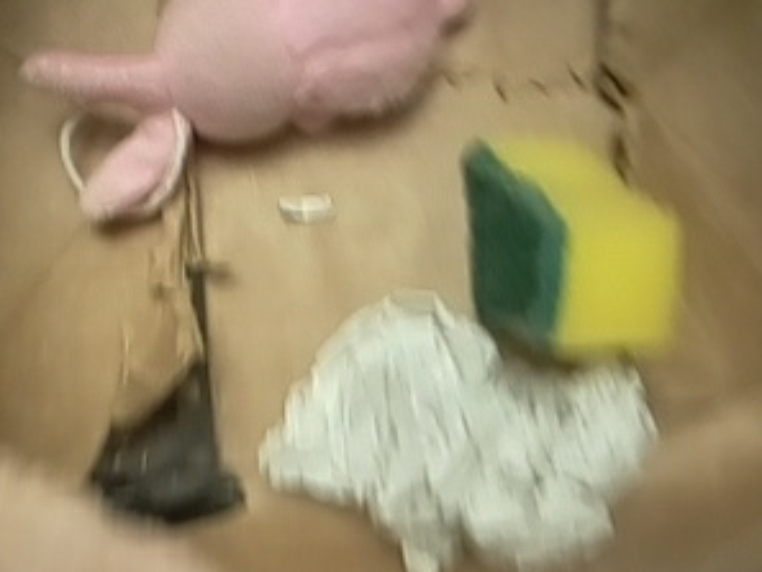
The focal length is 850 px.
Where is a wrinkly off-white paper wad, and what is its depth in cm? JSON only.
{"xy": [460, 434], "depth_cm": 15.7}
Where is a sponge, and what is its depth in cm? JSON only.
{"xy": [575, 247], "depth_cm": 15.3}
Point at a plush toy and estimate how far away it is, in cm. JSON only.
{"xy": [304, 34], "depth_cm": 17.3}
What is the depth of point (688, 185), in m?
0.207
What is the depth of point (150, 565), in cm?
9.1
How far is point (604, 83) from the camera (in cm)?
20.4
